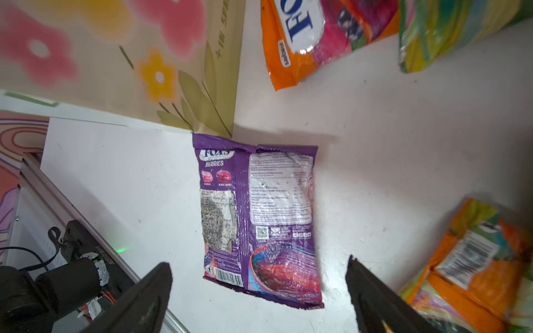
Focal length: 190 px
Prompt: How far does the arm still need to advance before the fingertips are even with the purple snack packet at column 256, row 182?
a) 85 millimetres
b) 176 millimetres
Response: a

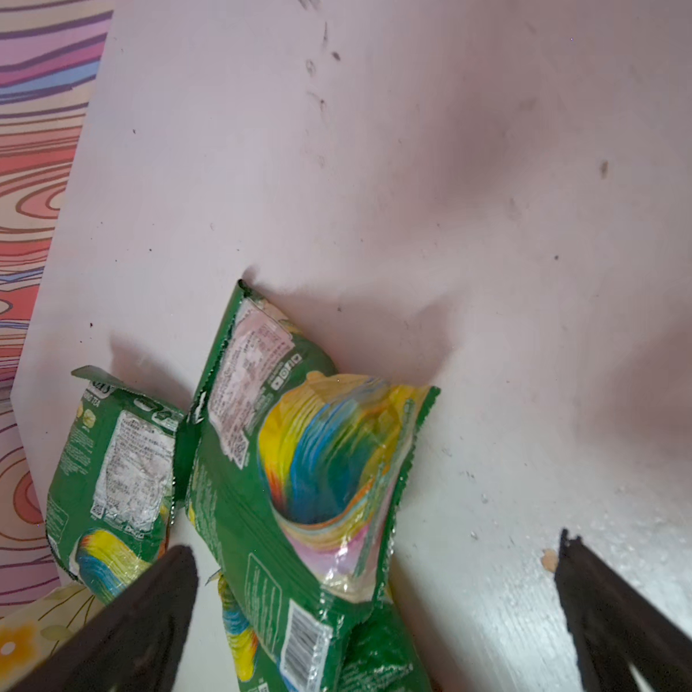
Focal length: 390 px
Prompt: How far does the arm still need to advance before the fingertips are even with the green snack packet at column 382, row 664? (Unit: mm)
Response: 20 millimetres.

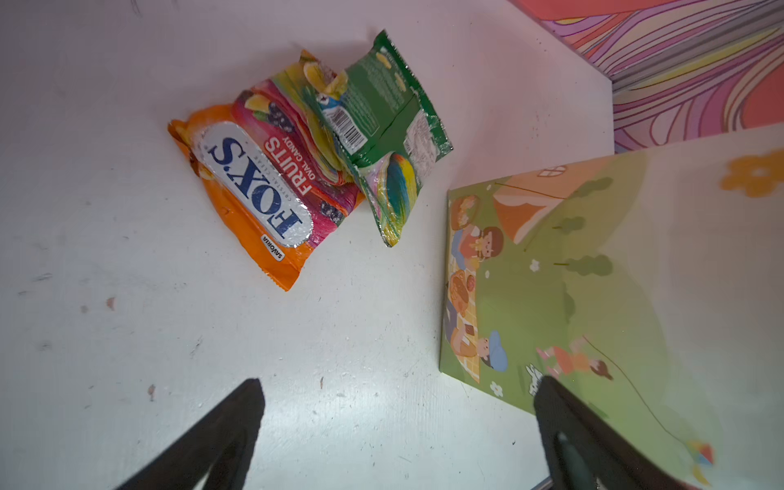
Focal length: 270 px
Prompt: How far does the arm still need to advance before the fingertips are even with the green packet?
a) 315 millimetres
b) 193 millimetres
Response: b

